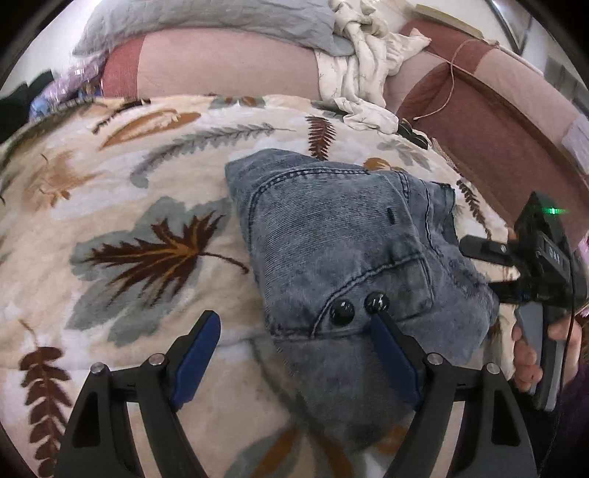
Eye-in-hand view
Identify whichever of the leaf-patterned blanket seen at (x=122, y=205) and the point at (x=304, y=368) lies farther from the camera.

That would be the leaf-patterned blanket seen at (x=122, y=205).

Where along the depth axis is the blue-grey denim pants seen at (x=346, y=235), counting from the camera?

Around 0.128 metres.

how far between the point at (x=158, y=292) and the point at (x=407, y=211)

Close to 0.176 metres.

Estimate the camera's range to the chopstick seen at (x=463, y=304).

I don't see a chopstick.

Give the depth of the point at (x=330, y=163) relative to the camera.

The point at (x=330, y=163) sits about 0.158 metres away.

